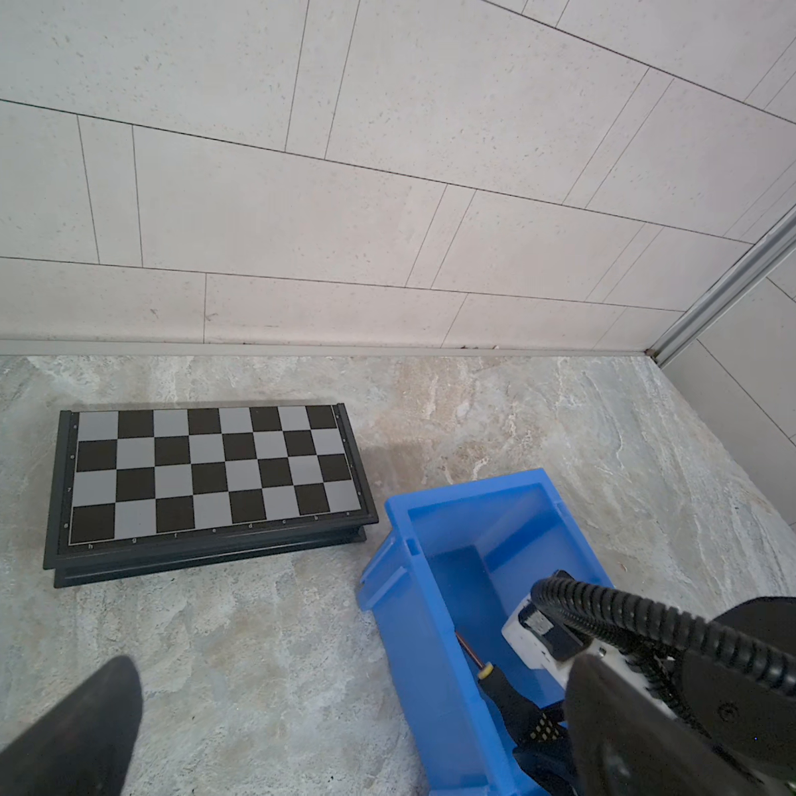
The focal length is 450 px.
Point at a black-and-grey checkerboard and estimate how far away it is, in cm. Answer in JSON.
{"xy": [172, 471], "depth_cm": 35.5}
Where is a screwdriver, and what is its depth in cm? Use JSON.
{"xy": [530, 728], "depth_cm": 27.2}
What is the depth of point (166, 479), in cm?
34.9
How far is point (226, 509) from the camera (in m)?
0.348
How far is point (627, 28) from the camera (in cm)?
38.8
